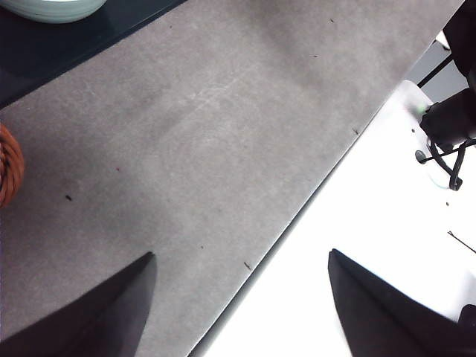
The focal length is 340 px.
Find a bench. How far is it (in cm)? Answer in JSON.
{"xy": [224, 134], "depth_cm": 33.3}
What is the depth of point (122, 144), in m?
0.288
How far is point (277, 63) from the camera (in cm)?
39.0
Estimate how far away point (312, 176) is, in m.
0.363
